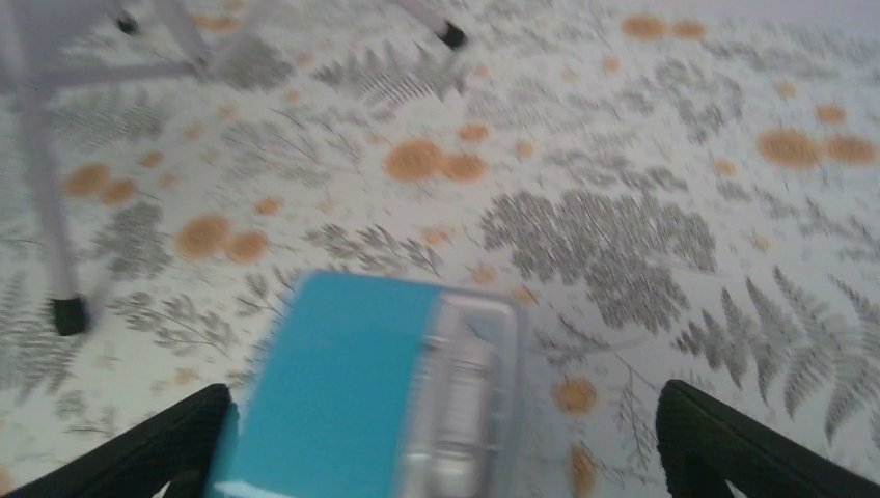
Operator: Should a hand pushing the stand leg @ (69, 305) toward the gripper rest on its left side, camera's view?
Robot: Yes.
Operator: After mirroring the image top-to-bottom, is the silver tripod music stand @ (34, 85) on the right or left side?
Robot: Left.
